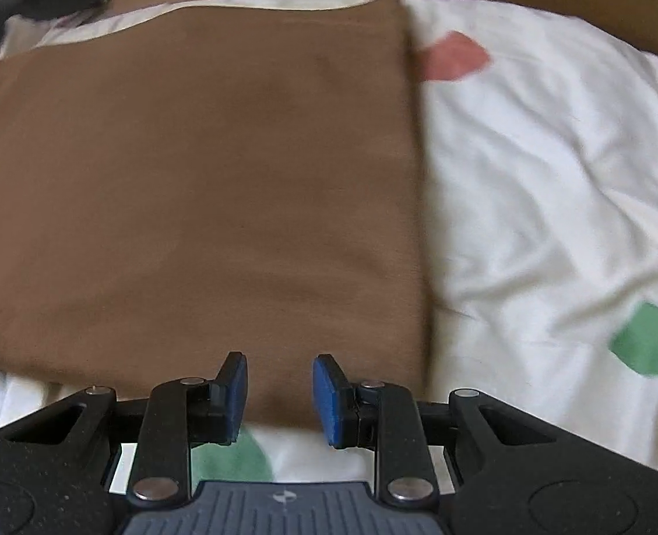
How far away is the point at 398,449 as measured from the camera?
0.072 m

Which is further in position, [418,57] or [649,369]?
[418,57]

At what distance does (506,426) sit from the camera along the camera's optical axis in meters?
0.082

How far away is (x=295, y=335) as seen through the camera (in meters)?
0.189

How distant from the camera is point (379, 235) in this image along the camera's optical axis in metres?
0.207

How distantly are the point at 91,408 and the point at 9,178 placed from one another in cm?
31.7

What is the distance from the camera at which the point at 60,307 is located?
22.1 centimetres

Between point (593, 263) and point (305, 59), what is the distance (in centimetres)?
22.7

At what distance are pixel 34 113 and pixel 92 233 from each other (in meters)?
0.188

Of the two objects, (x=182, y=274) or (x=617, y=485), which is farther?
(x=182, y=274)

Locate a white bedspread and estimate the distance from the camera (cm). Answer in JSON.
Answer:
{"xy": [553, 169], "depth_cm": 21.9}

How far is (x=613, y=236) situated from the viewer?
19.3 cm

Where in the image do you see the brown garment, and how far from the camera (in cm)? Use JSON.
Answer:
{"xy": [174, 191], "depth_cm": 24.4}

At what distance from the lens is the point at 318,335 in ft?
0.616

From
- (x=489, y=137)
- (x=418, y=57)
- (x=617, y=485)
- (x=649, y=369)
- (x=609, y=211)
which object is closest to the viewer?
(x=617, y=485)

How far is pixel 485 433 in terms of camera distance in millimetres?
76

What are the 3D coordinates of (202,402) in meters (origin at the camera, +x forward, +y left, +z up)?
(0.096, 0.029, -0.032)

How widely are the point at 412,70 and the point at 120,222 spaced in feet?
0.715

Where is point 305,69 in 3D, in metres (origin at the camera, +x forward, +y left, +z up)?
(0.276, 0.014, 0.135)
